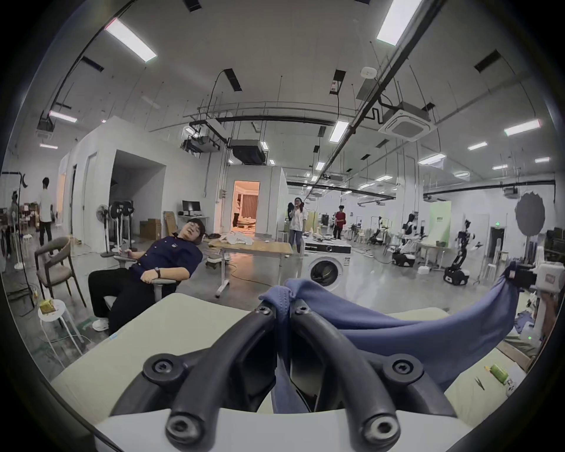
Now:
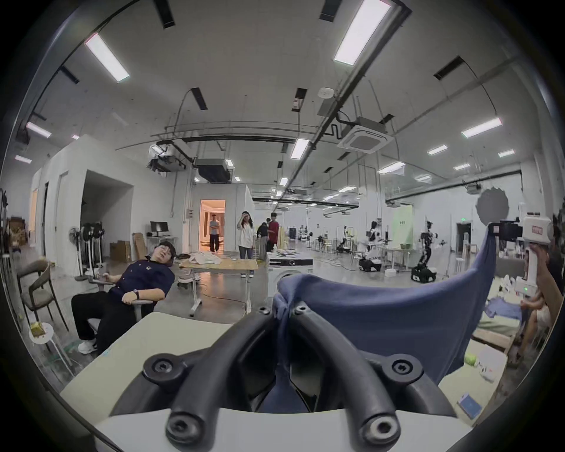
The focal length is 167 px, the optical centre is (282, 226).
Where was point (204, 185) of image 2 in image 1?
[238, 166]
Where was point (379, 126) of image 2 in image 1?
[422, 113]
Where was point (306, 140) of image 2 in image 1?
[346, 123]
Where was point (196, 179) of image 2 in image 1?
[230, 160]
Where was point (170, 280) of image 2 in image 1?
[197, 259]
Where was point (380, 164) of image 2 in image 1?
[419, 154]
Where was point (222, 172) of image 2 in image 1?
[257, 154]
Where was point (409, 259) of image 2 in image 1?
[442, 259]
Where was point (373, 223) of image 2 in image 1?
[411, 216]
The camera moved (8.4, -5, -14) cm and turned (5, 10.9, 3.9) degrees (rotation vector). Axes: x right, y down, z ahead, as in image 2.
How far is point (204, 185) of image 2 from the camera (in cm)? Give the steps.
Match in image 1: (238, 166)
Lens distortion: too large to triangulate
Depth ≈ 669.3 cm
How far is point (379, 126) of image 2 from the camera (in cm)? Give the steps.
Match in image 1: (422, 113)
Lens distortion: too large to triangulate
Depth ≈ 288.8 cm
